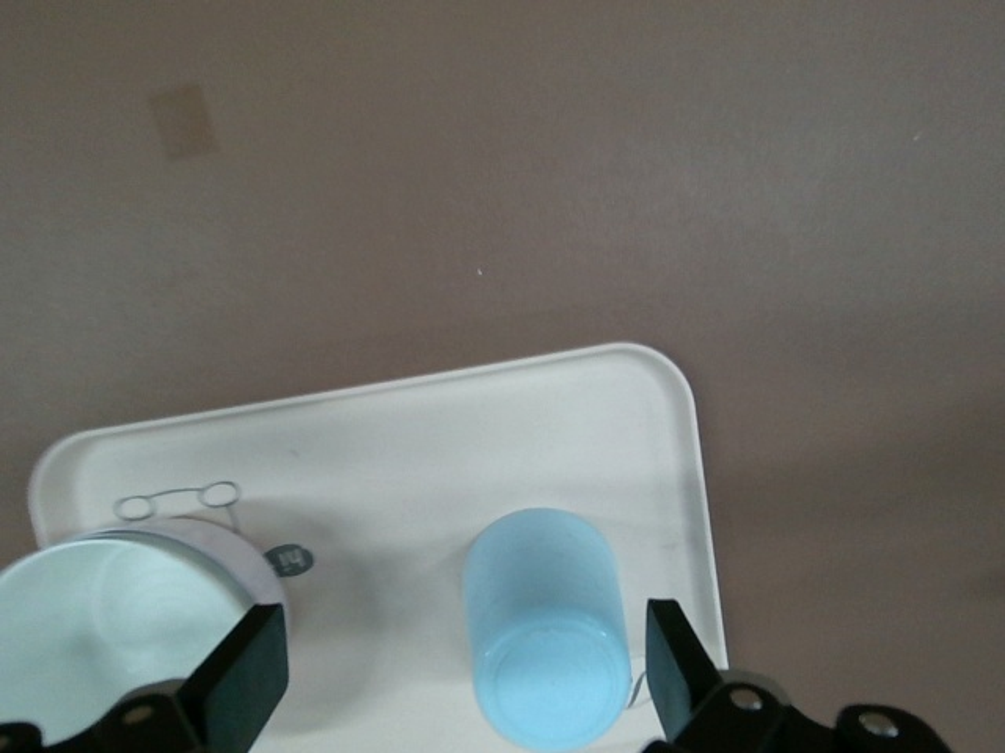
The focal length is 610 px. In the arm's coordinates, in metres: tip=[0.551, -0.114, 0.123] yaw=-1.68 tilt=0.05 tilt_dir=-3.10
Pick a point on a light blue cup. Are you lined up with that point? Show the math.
Light blue cup: pixel (545, 643)
Going straight down, the gripper lands at: (483, 480)
Offset right in the image ≈ 0.024 m
Offset up in the image ≈ -0.034 m
Image right, in the arm's axes = (cos(yaw), sin(yaw)) = (cos(-1.68), sin(-1.68)) = (-0.109, -0.994)
Image up, in the arm's axes = (-sin(yaw), cos(yaw)) = (0.994, -0.109)
Move = offset right × image right + offset up × image up = 0.024 × (-0.109, -0.994) + (-0.034) × (0.994, -0.109) = (-0.036, -0.020) m
Target = tip + move = (0.551, -0.114) + (-0.036, -0.020) = (0.515, -0.134) m
Distance to move = √((-0.036)² + (-0.020)²) = 0.041 m
Lined up (within 0.02 m)? 0.041 ≥ 0.02, so no
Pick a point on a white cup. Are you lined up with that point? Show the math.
White cup: pixel (95, 629)
Going straight down, the gripper lands at: (483, 480)
Offset right in the image ≈ -0.178 m
Offset up in the image ≈ -0.061 m
Image right, in the arm's axes = (cos(yaw), sin(yaw)) = (cos(-1.68), sin(-1.68)) = (-0.109, -0.994)
Image up, in the arm's axes = (-sin(yaw), cos(yaw)) = (0.994, -0.109)
Move = offset right × image right + offset up × image up = -0.178 × (-0.109, -0.994) + (-0.061) × (0.994, -0.109) = (-0.041, 0.184) m
Target = tip + move = (0.551, -0.114) + (-0.041, 0.184) = (0.510, 0.070) m
Distance to move = √((-0.041)² + 0.184²) = 0.189 m
Lined up (within 0.02 m)? 0.189 ≥ 0.02, so no
